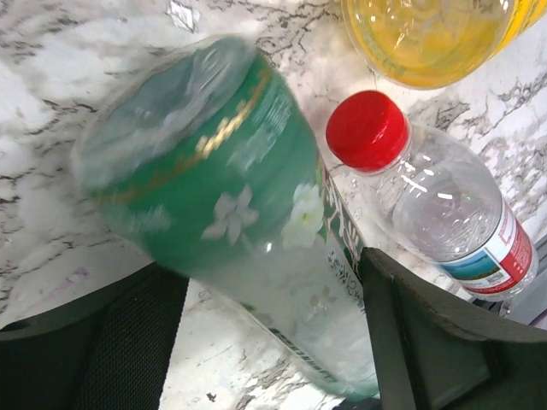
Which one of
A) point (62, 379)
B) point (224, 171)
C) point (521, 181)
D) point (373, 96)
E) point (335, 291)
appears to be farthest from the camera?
point (521, 181)

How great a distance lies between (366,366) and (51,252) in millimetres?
131

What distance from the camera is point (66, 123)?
4.77 inches

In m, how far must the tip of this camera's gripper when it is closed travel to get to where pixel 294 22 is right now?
0.097

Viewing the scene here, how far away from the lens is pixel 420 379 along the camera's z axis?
0.082m

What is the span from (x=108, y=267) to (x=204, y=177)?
0.265 feet

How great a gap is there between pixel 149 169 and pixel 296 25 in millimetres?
104

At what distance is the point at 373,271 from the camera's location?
0.404 feet

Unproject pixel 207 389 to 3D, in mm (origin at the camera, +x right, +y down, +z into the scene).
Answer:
(-35, 98, 196)

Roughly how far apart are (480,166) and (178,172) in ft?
0.573

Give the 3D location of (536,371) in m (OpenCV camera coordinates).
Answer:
(0.035, 0.022, 0.047)

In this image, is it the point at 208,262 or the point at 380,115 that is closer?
the point at 208,262

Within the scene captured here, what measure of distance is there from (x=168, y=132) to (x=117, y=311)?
44 millimetres

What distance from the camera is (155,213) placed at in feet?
0.294

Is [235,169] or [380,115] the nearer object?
[235,169]

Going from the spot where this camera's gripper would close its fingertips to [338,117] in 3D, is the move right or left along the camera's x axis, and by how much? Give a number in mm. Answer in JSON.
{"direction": "right", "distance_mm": 27}

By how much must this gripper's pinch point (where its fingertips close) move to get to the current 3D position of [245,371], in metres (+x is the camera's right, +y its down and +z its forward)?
(-0.016, 0.074, 0.061)

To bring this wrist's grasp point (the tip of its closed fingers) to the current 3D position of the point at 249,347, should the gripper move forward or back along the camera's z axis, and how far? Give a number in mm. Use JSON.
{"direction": "forward", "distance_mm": 55}

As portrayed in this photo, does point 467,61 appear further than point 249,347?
No

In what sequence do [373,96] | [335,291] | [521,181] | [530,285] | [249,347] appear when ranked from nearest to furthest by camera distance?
[335,291] < [373,96] < [249,347] < [521,181] < [530,285]

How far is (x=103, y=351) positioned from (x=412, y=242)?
176 mm

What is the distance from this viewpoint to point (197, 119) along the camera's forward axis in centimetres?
8.5

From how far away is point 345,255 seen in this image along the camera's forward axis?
12.6 cm

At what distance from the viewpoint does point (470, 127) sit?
0.264 metres

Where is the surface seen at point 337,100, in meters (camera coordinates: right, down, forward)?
(0.032, -0.052, 0.182)

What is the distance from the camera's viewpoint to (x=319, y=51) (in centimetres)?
16.7

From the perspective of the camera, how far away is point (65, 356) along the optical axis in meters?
0.068
